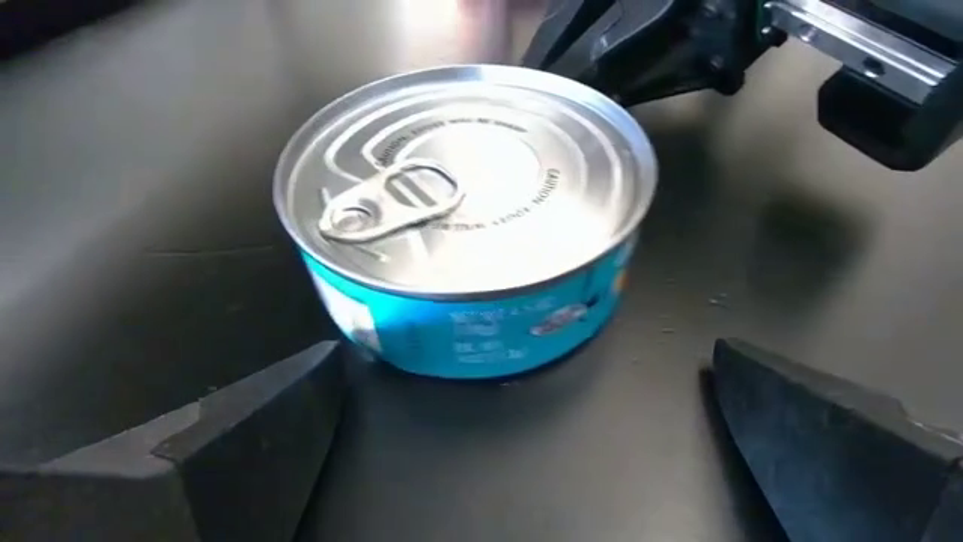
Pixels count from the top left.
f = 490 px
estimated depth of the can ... 3.8 inches
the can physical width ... 2.8 inches
